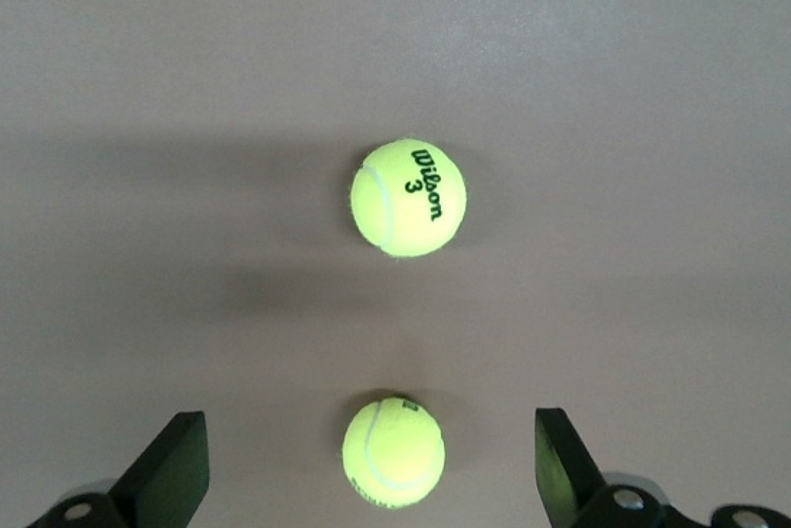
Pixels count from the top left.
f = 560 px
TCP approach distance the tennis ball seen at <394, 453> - 168 mm
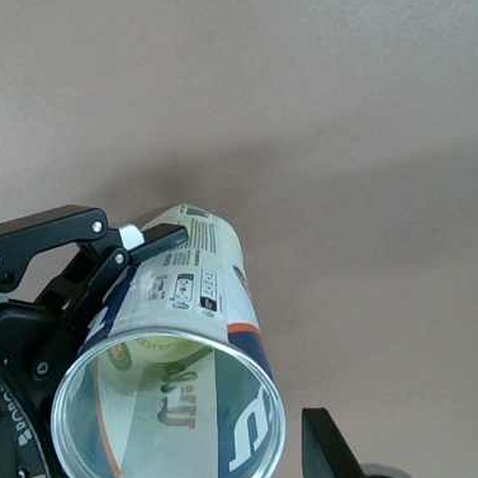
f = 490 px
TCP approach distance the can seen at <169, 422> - 63 mm
